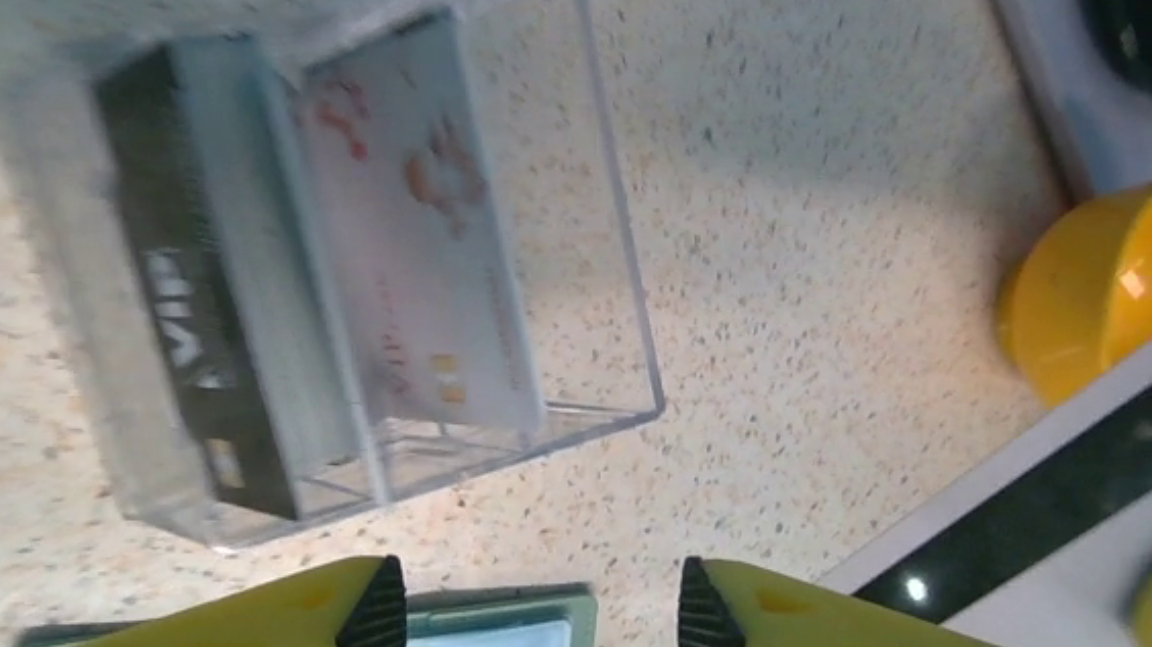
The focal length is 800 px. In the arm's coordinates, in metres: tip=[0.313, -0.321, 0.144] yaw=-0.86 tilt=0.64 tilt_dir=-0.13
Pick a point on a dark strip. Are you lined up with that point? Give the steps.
Dark strip: pixel (1128, 456)
Where the gripper would land, going straight down: (356, 455)
Gap right in the image ≈ 0.091 m
Gap up in the image ≈ 0.010 m
Image right, in the arm's axes = (cos(yaw), sin(yaw)) = (cos(-0.86), sin(-0.86)) = (0.652, -0.758)
Image up, in the arm's axes = (-sin(yaw), cos(yaw)) = (0.758, 0.652)
Move = gap right × image right + gap up × image up = 0.091 × (0.652, -0.758) + 0.010 × (0.758, 0.652) = (0.067, -0.062) m
New position = tip + move = (0.313, -0.321) + (0.067, -0.062) = (0.380, -0.383) m
Distance to move = √(0.067² + (-0.062)²) = 0.091 m
Lined up (within 0.02 m)? 0.091 ≥ 0.02, so no
